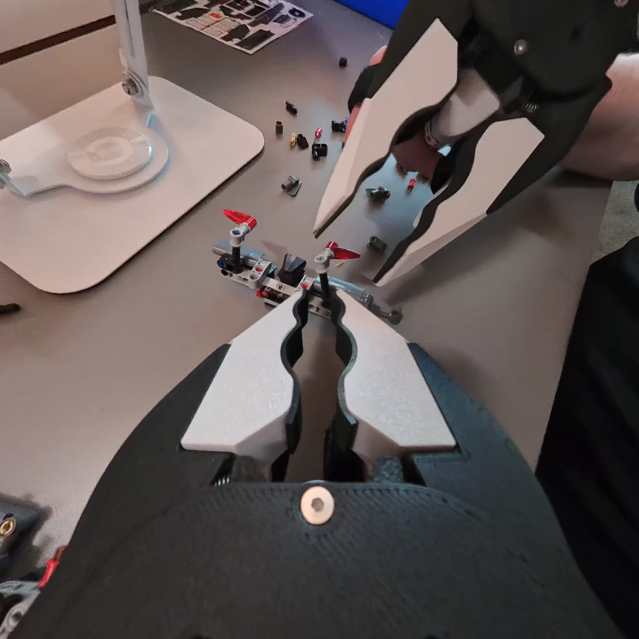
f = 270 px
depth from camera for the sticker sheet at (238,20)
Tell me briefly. The estimated depth of the sticker sheet at (238,20) from the camera is 13.9 inches.
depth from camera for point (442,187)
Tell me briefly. The estimated depth of point (442,187) from the camera is 6.1 inches.
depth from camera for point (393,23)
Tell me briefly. The estimated depth of point (393,23) from the camera is 14.9 inches.
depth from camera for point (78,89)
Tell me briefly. The estimated depth of point (78,89) from the camera is 10.5 inches.
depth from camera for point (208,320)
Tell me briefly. The estimated depth of point (208,320) from the camera is 7.2 inches.
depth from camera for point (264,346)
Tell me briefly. The estimated depth of point (264,346) from the camera is 3.7 inches.
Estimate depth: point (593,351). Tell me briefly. Point (593,351) has a depth from the camera of 7.3 inches.
